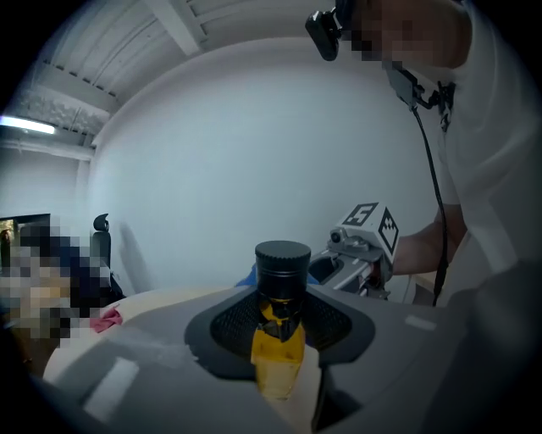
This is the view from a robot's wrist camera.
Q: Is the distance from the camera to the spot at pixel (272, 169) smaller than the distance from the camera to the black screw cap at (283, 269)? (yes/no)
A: no
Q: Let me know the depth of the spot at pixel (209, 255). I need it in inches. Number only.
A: 29.1
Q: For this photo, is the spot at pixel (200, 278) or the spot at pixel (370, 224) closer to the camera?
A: spot at pixel (370, 224)
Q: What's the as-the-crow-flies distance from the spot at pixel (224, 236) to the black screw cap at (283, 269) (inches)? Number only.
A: 28.1
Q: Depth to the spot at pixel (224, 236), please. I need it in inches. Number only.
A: 28.5
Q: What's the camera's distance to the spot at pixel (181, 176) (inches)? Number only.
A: 28.7
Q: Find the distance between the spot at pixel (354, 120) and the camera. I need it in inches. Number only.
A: 23.9
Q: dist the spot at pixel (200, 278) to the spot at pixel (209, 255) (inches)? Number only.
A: 7.9
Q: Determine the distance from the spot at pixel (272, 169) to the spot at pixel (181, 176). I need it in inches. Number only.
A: 24.0
